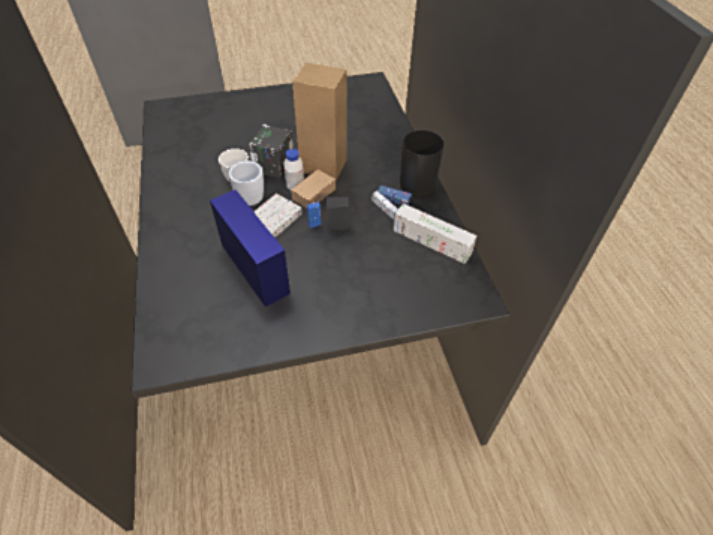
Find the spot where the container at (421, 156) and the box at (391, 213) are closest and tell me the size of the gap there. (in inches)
~2.5 inches
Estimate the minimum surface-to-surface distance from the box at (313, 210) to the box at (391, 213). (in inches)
~5.5 inches
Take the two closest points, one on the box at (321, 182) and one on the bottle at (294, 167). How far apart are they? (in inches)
~0.4 inches
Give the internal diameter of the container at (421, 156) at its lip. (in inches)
~3.5 inches
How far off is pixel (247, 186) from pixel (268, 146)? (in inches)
~4.9 inches
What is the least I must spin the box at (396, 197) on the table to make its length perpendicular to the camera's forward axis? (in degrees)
~21 deg
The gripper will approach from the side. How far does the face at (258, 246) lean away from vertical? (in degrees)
~90 deg
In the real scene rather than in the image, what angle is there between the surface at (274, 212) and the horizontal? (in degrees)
~0 deg
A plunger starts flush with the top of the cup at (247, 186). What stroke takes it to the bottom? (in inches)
~2.8 inches
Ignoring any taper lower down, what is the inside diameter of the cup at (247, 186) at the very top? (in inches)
~2.6 inches
